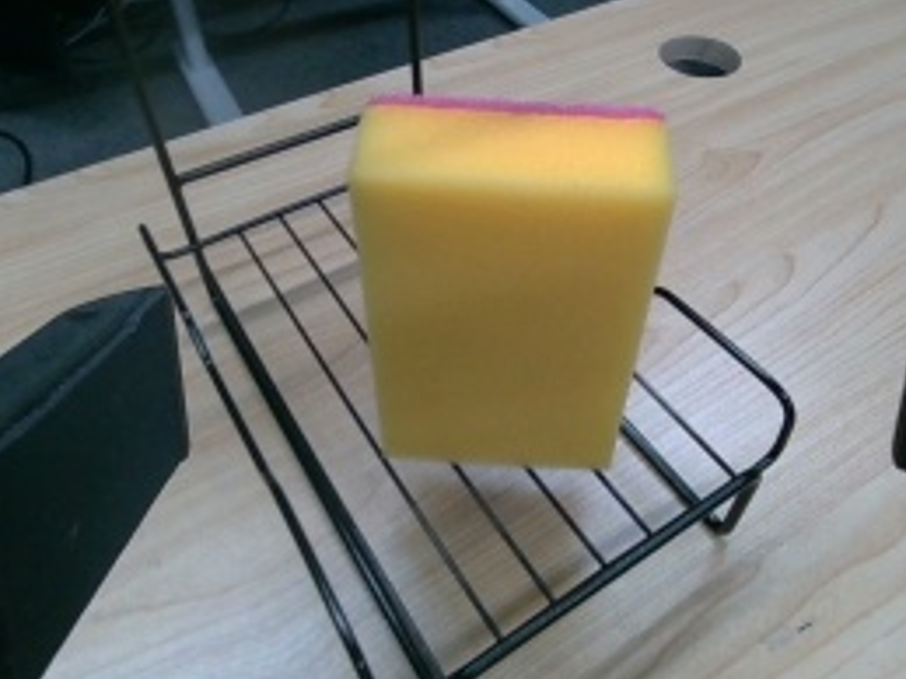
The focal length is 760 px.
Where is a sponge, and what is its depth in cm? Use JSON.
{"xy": [508, 194], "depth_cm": 15.9}
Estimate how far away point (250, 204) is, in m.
0.372
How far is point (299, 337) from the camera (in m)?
0.314
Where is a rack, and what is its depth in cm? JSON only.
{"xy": [459, 554], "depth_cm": 25.0}
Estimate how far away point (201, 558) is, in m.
0.248
